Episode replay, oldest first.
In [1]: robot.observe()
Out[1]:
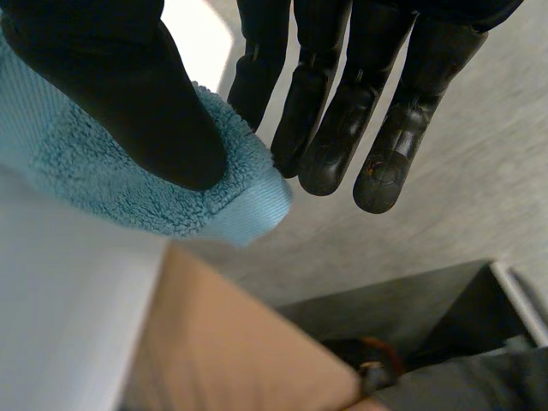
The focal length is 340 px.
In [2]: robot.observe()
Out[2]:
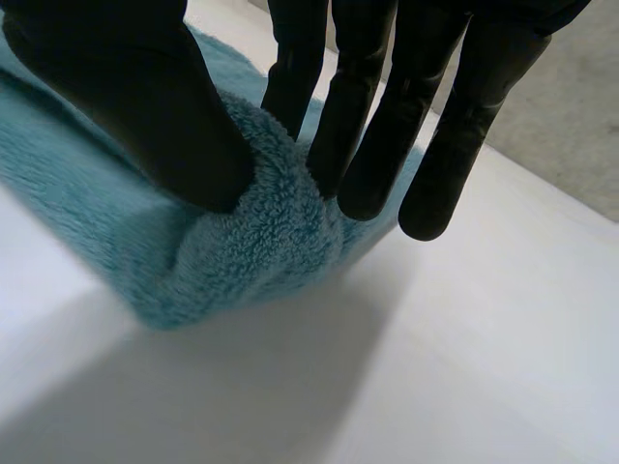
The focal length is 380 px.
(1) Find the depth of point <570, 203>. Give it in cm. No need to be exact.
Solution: Roughly 55cm.
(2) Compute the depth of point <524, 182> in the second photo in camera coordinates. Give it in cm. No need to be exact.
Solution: 54cm or so.
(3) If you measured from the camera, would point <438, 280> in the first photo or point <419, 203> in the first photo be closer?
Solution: Point <419, 203> in the first photo is closer to the camera.
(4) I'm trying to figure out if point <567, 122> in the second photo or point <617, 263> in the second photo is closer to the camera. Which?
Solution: Point <617, 263> in the second photo, it seems.
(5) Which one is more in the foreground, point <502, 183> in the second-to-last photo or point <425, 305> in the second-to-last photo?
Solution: Point <502, 183> in the second-to-last photo is closest.
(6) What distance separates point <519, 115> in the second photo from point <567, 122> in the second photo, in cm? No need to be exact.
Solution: About 6cm.
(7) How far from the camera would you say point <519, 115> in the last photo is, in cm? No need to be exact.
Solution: About 59cm.
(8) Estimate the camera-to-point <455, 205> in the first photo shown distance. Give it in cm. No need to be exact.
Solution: Approximately 87cm.
